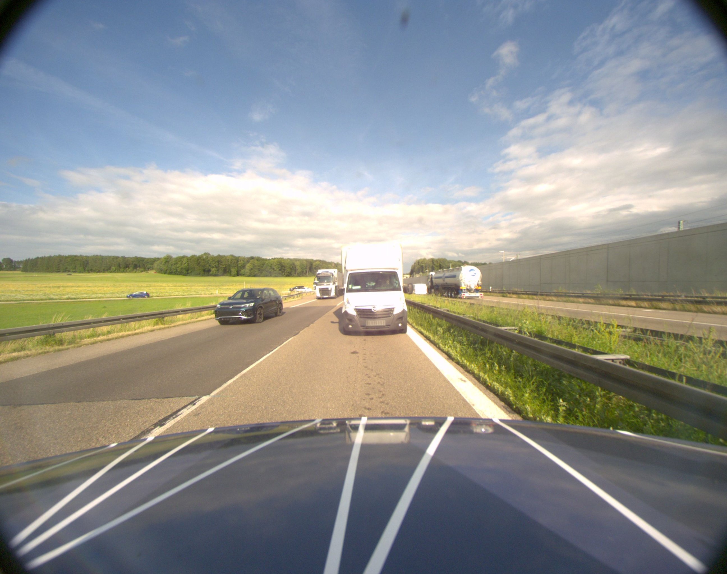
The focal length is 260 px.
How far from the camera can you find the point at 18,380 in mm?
5187

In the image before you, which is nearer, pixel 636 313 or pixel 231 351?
pixel 231 351

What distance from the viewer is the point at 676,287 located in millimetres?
20551

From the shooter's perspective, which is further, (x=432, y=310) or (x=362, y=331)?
(x=432, y=310)

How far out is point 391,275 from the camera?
30.1 ft

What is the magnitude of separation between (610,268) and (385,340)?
30902 mm

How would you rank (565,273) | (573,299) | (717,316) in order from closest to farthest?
1. (717,316)
2. (573,299)
3. (565,273)

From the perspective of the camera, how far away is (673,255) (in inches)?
818

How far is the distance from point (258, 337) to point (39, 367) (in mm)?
4916

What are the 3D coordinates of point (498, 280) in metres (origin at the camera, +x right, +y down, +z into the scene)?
(25.25, -1.84, 48.18)

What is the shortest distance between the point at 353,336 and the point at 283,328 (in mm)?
3783

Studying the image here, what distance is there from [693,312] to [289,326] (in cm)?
2221

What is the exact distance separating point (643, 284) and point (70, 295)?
337ft

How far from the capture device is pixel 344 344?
24.3 ft

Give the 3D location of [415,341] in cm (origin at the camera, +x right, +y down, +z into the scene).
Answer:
(151, 153, 756)

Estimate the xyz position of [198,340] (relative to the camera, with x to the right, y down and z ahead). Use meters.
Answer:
(-5.73, 1.73, 8.82)

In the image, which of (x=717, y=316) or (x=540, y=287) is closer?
(x=717, y=316)

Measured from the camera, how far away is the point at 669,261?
21057 millimetres

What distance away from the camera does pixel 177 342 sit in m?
8.60

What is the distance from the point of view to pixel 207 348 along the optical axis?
7.48 m

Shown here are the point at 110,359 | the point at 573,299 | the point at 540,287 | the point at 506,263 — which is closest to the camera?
the point at 110,359

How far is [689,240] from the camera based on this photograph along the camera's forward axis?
19.7m

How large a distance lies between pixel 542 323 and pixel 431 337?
274 centimetres
